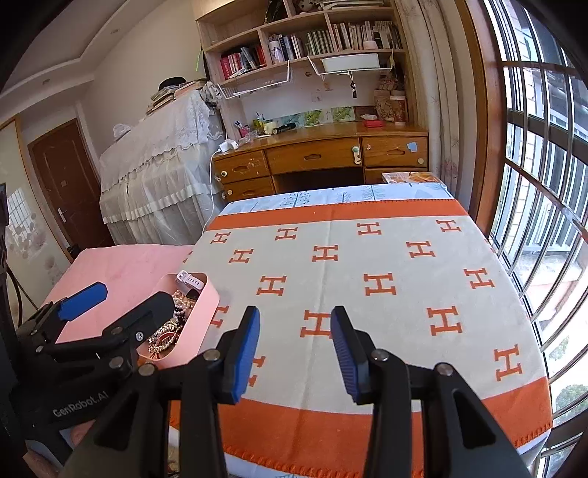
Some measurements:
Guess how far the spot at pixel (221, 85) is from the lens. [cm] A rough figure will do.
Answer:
109 centimeters or so.
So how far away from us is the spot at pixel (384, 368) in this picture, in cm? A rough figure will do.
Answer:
Approximately 7 centimeters.
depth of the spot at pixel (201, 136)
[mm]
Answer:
Its depth is about 1212 millimeters.
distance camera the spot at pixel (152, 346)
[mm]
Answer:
283 millimeters from the camera.
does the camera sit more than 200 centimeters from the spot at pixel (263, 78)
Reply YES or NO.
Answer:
NO
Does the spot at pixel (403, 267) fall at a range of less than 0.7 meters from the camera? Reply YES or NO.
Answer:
YES
